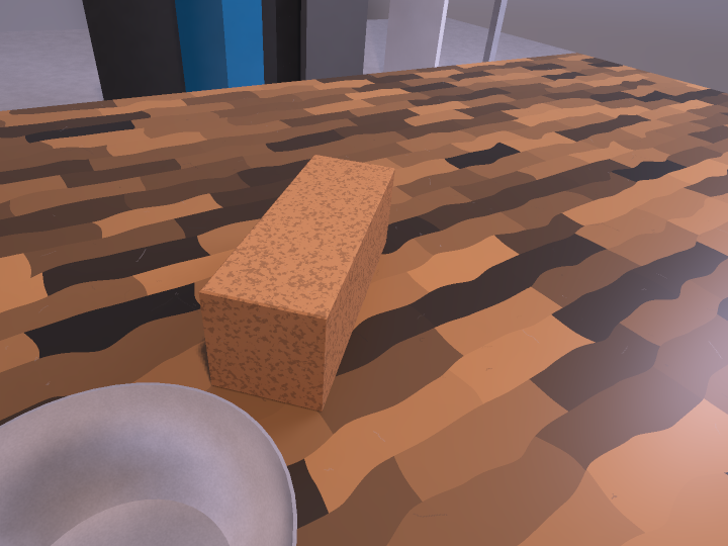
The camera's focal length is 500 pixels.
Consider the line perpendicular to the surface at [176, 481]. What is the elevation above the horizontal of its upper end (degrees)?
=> 44
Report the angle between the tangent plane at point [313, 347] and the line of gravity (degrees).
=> 0
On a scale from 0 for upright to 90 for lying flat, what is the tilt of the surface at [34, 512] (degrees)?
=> 37
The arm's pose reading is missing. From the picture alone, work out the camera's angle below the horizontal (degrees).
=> 35
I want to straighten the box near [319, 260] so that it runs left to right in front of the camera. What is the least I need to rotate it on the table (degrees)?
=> 77
